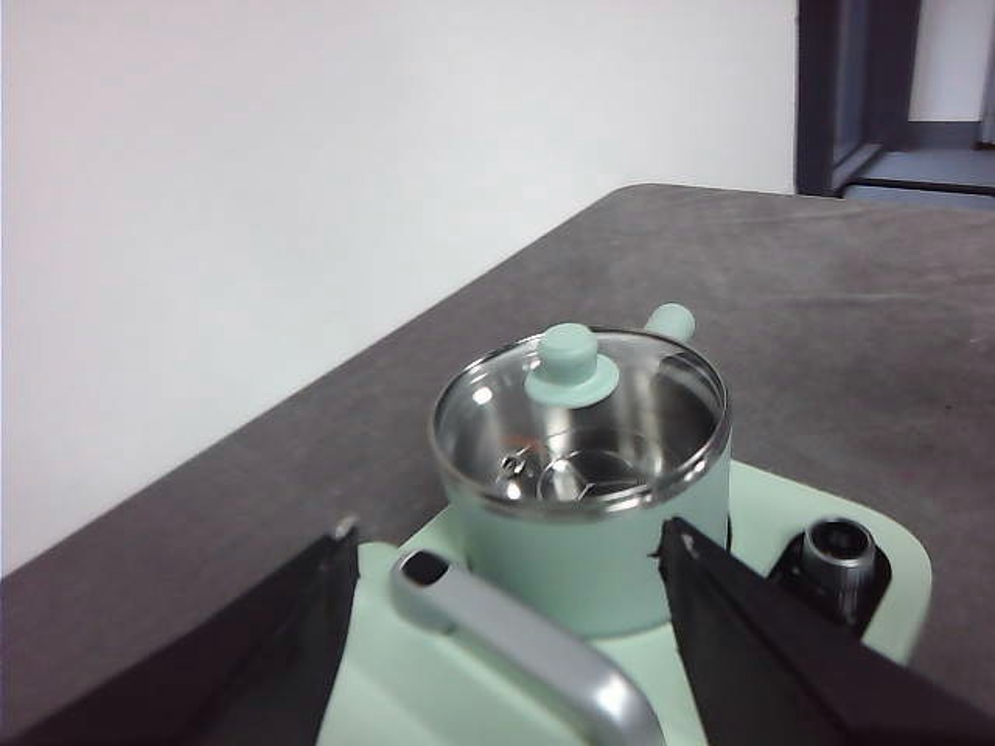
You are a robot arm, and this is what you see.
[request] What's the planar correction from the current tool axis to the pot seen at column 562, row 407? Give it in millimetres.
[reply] Right 27 mm, down 78 mm.
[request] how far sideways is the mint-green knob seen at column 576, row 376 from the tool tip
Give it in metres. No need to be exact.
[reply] Right 0.03 m.
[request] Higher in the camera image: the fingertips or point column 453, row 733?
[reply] The fingertips.
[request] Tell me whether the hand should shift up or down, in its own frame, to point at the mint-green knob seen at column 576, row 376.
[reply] Down.
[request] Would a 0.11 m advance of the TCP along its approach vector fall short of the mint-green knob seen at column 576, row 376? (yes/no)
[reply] Yes.
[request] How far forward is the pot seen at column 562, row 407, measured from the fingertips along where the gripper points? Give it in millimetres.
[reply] 242 mm.
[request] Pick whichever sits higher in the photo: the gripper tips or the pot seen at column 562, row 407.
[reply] The pot seen at column 562, row 407.
